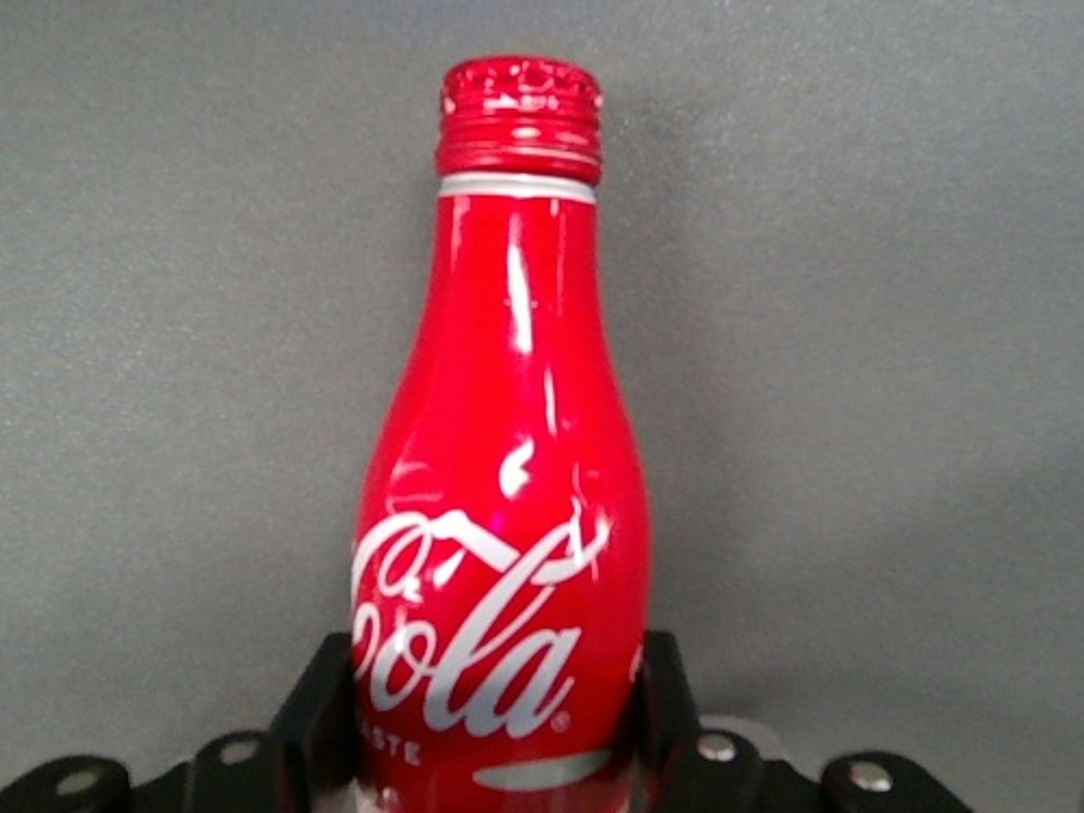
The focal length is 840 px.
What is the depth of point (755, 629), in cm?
16.9
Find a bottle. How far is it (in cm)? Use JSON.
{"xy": [499, 553], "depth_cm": 12.3}
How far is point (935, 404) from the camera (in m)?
0.165
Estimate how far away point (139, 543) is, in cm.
17.4
